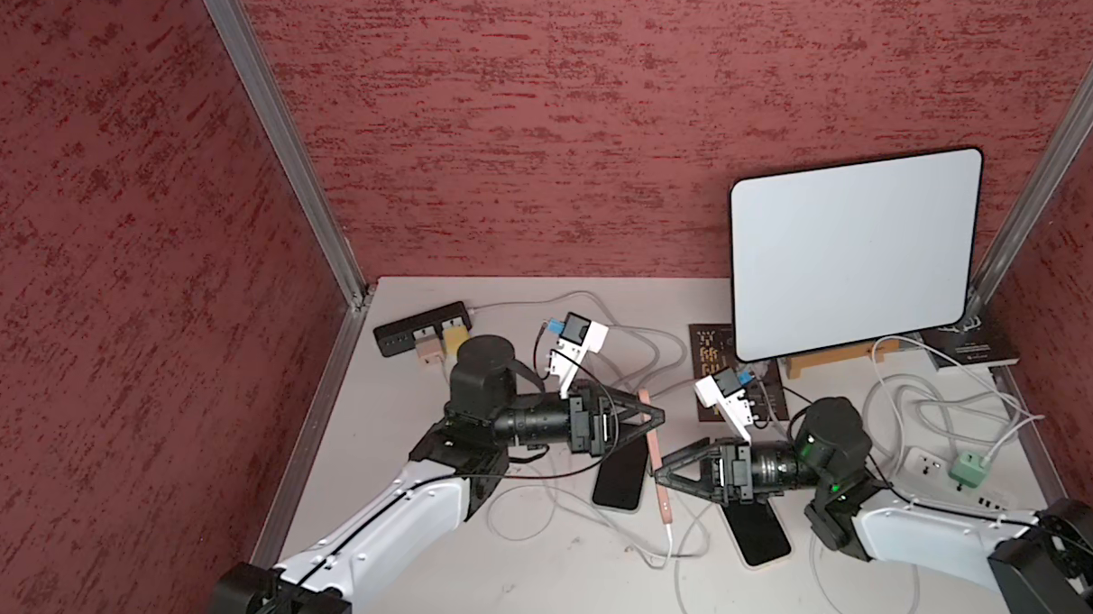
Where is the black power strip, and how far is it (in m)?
(397, 337), 1.115 m
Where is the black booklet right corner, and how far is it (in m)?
(976, 343), 1.142 m
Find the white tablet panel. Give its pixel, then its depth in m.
(857, 252), 1.059 m
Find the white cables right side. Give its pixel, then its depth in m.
(913, 381), 1.112 m
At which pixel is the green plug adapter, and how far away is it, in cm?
(969, 469), 92.2 cm
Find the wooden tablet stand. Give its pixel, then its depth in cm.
(794, 366), 107.4 cm
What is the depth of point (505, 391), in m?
0.66
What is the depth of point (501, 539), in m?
0.92
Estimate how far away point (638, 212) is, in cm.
113.6
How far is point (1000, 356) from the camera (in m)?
1.12
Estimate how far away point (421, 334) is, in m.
1.12
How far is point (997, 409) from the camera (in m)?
1.08
